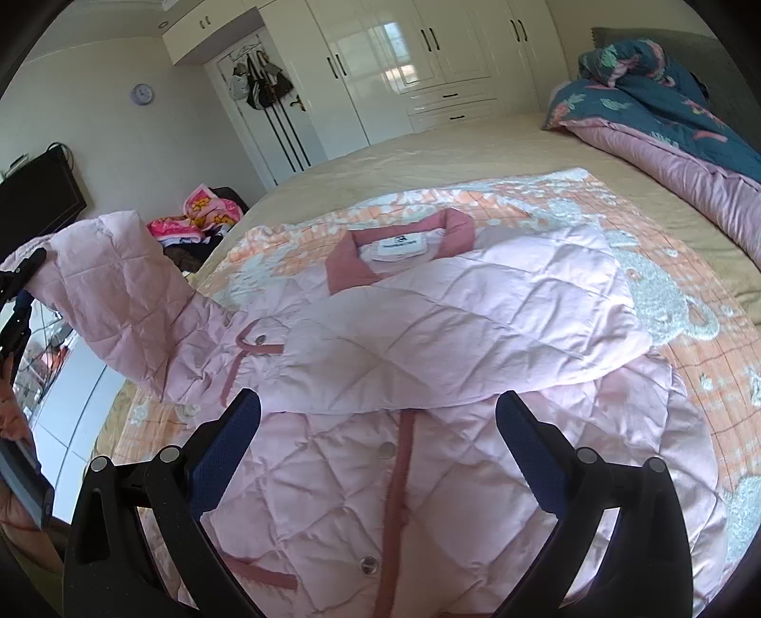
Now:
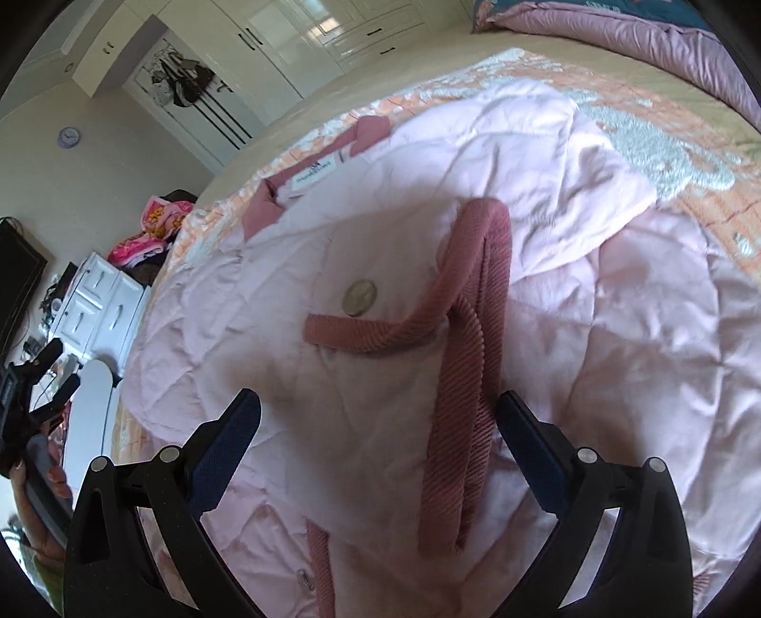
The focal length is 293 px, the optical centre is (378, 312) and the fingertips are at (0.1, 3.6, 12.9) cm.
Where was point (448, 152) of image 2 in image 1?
[526, 286]
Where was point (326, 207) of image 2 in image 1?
[424, 291]
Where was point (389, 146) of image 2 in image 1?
[481, 259]
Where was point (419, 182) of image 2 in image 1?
[503, 304]
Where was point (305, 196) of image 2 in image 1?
[402, 273]
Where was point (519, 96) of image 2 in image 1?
[582, 248]
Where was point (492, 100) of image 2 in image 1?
[562, 244]
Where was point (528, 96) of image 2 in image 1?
[588, 249]
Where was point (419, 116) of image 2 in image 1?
[507, 240]
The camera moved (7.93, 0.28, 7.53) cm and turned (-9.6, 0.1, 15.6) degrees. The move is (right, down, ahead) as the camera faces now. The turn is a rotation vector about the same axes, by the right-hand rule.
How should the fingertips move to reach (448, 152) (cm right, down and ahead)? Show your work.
In image 1: (526, 286)
Lens distortion: too large to triangulate
Estimated depth ~ 17.2 cm
Right of the camera ~ 4.7 cm
Down from the camera ~ -10.8 cm
From the fingertips = (right, down, depth) - fingertips = (4.7, -10.8, 17.2) - (0.1, 3.6, 12.9) = (4.6, -14.4, 4.3) cm
Would closing now pinch that exact spot? no
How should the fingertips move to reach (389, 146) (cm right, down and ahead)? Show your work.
In image 1: (481, 259)
Lens distortion: too large to triangulate
Estimated depth ~ 21.3 cm
Right of the camera ~ 0.9 cm
Down from the camera ~ -13.7 cm
From the fingertips = (right, down, depth) - fingertips = (0.9, -13.7, 21.3) - (0.1, 3.6, 12.9) = (0.8, -17.3, 8.4) cm
Would closing now pinch that exact spot? no
